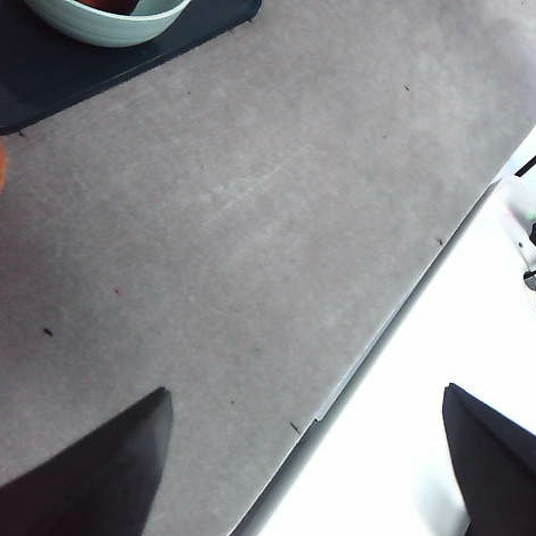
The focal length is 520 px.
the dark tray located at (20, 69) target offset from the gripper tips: 17.9 cm to the left, then 7.8 cm up, then 24.0 cm forward.
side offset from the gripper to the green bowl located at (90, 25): 12.9 cm to the left.
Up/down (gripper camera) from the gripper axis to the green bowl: Up.
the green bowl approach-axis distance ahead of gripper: 23.3 cm.
